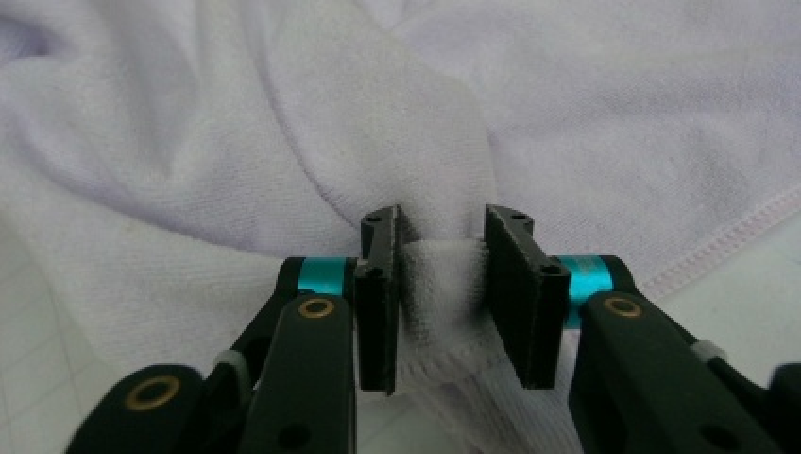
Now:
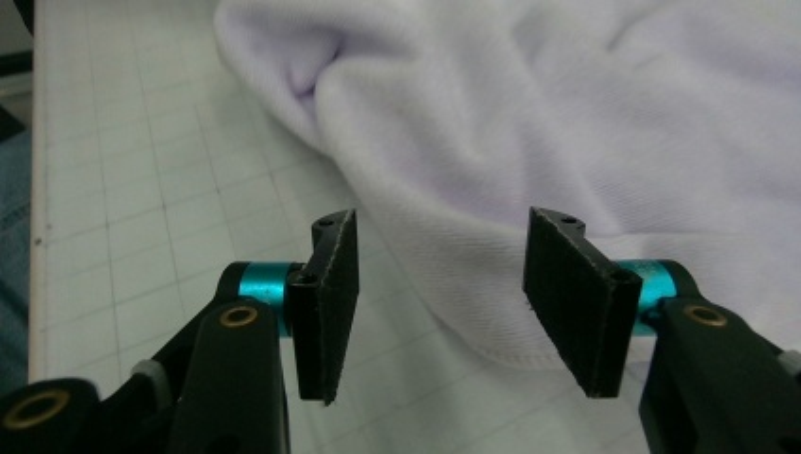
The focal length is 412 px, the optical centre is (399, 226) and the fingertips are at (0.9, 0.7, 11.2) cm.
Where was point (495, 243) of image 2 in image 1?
[194, 283]
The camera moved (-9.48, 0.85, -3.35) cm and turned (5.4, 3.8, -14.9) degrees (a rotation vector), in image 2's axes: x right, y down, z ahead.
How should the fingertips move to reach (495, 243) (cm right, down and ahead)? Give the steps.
In image 1: (194, 283)
Lens distortion: small
Without the rotation = (194, 283) rotated by (-5.4, -3.8, 14.9) degrees = (143, 264)
Disparity in x = 143 - 495 = -352 px
Pixels from centre = 143 - 399 = -256 px
Depth = (focal length * move right - pixels from centre * move ahead) / disparity = (412 * (-9.48) - (-256) * (-3.35)) / (-352) = (-3905.76 - 857.6) / (-352) = -4763.36 / (-352) = 13.5 cm
Right of the camera = (x - centre x) * depth / focal length = (495 - 399) * 13.5 / 412 = 3.1 cm
Down from the camera = (y - centre y) * depth / focal length = (243 - 226) * 13.5 / 412 = 0.6 cm
Offset = (right, down, depth) - fingertips = (3.1, 0.6, 13.5) - (0.9, 0.7, 11.2) = (2.2, -0.1, 2.3) cm
Between the fingers? no
